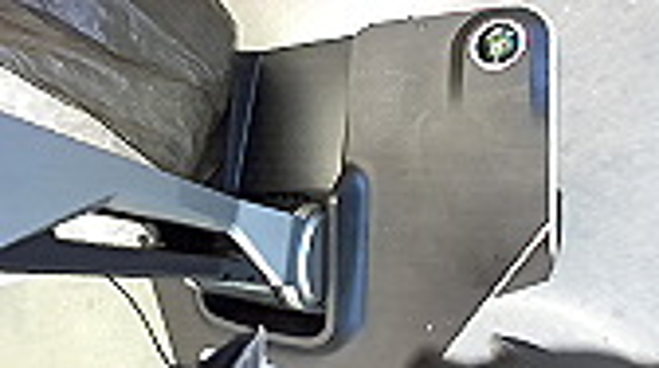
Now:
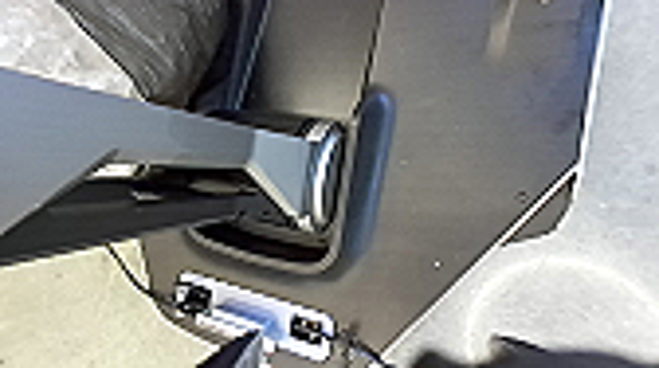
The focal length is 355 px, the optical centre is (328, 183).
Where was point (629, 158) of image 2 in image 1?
[600, 296]
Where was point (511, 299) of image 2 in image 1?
out of view
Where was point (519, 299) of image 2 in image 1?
out of view
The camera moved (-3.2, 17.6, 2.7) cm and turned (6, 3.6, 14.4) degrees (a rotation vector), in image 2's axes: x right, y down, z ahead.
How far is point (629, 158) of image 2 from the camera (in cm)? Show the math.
Match in image 1: (600, 296)
Lens distortion: small
Without the rotation = (600, 296) rotated by (-6, -3.6, -14.4) degrees = (597, 263)
Disparity in y = 263 - 158 = 105 px
Pixels from centre = 263 - 183 = 80 px
Depth = (focal length * move down - pixels from centre * move ahead) / disparity = (355 * 17.6 - 80 * 2.7) / 105 = (6248 - 216) / 105 = 6032 / 105 = 57.4 cm
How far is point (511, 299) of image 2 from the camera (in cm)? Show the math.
Match in image 1: out of view, so can't triangulate
Depth: about 62.4 cm
